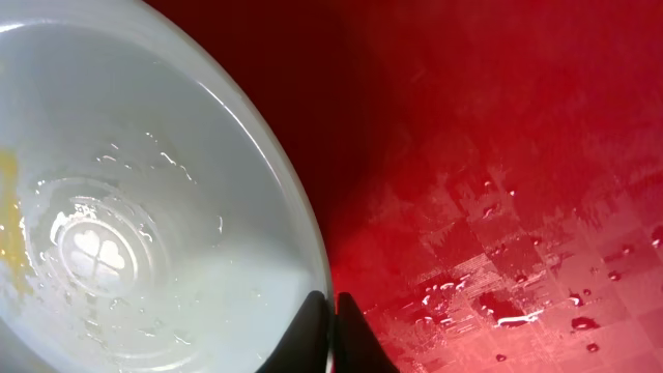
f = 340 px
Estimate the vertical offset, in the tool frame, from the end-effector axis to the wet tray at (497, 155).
1.6 inches up

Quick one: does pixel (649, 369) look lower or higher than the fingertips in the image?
lower

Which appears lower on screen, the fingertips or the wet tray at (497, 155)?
the fingertips

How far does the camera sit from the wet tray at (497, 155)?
approximately 3.5 inches

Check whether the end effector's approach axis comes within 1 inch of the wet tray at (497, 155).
no

